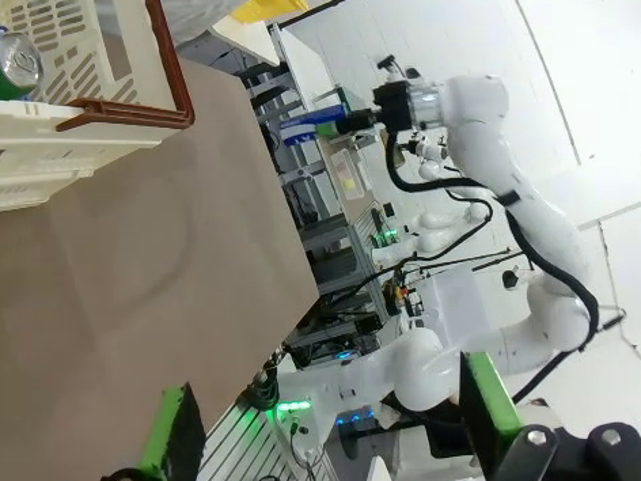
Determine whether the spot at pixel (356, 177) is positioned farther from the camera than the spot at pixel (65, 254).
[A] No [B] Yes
B
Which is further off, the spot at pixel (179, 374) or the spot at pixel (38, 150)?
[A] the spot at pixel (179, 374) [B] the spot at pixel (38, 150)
A
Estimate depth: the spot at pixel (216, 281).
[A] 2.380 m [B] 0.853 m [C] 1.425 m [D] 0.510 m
B
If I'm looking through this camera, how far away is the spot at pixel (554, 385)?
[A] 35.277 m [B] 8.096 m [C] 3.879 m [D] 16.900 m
C
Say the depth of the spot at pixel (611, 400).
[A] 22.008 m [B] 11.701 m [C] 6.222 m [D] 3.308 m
D
